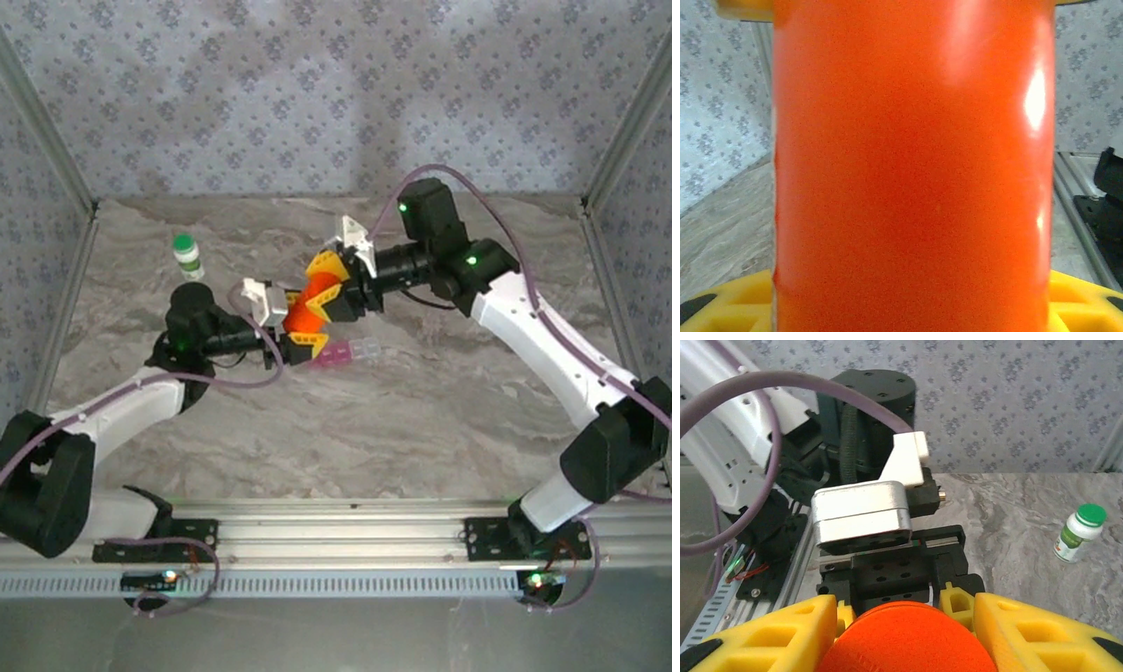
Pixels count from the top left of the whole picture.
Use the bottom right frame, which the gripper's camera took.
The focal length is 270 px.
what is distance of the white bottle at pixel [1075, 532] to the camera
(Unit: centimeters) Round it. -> 44 cm
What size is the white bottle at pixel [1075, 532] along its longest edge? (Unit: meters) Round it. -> 0.11 m
